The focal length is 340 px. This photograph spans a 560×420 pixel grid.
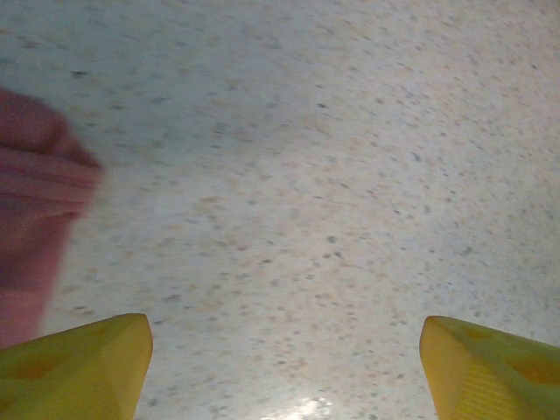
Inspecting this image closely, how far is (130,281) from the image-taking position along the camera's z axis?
138mm

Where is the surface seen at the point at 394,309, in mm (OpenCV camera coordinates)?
(66, 58, 197)

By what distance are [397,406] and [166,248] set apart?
16.2cm

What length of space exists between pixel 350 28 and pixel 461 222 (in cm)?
14.0

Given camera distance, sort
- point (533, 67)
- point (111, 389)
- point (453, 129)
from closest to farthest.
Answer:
1. point (111, 389)
2. point (453, 129)
3. point (533, 67)

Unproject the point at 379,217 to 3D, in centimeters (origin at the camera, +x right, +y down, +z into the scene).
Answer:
(5.6, 0.4, 19.3)

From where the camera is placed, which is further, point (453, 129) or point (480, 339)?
point (453, 129)

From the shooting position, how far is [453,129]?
0.220 metres

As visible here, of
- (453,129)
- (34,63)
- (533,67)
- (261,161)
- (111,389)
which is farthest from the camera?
(533,67)

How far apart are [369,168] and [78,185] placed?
0.465 feet

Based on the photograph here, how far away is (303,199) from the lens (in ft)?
0.565

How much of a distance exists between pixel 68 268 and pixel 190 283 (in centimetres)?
4.7

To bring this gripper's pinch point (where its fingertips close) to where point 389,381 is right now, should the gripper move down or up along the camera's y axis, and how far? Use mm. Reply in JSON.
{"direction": "down", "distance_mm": 65}

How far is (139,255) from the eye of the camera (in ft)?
0.458

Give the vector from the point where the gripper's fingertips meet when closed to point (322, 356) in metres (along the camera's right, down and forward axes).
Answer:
(0.021, 0.042, 0.083)

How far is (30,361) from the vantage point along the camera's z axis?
0.070 meters

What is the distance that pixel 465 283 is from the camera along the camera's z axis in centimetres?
22.3

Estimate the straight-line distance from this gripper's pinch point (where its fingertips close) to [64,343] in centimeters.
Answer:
5.2

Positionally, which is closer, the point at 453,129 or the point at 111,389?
the point at 111,389

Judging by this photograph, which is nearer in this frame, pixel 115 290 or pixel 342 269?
pixel 115 290

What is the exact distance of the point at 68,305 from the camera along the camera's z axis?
12.9 centimetres

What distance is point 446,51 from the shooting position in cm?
21.8

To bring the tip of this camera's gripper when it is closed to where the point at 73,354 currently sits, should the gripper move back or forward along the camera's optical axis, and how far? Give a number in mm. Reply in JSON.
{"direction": "back", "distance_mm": 24}

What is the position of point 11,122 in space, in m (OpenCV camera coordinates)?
(-0.096, -0.031, 0.121)

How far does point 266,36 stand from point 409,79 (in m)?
0.093

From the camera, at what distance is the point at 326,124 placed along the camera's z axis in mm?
179

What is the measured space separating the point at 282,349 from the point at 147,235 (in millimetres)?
84
